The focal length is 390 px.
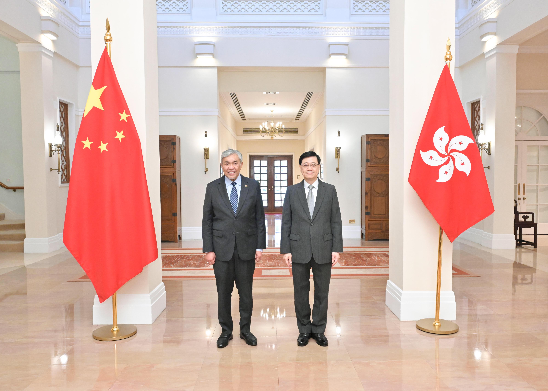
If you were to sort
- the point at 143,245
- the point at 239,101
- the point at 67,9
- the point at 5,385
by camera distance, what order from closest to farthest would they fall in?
the point at 5,385 → the point at 143,245 → the point at 67,9 → the point at 239,101

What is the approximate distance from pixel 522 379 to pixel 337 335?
58.5 inches

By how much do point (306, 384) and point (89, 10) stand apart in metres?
10.2

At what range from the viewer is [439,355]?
3262 mm

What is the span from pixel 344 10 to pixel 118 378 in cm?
930

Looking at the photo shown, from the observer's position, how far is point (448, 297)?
13.5ft

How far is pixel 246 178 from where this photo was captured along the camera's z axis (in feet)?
11.4

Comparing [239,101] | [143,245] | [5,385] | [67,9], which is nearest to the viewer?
[5,385]

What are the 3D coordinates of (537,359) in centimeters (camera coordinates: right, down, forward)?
(215, 134, 318)

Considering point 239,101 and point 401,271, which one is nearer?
point 401,271

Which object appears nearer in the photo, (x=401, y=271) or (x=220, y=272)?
(x=220, y=272)

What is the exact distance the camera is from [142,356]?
3283 mm

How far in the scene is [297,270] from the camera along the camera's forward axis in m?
3.47

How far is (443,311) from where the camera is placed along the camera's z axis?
409 cm

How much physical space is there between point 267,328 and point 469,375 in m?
1.80

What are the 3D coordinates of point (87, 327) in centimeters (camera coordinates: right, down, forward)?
(-187, 133, 393)

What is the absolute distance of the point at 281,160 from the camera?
715 inches

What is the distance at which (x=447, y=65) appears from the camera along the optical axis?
3.74 meters

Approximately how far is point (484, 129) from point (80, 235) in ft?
26.5

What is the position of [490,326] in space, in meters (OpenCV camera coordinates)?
(2.15, 1.30, 3.87)

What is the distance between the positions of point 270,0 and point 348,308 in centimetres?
796

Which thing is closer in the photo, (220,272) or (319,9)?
(220,272)

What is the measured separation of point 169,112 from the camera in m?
9.66
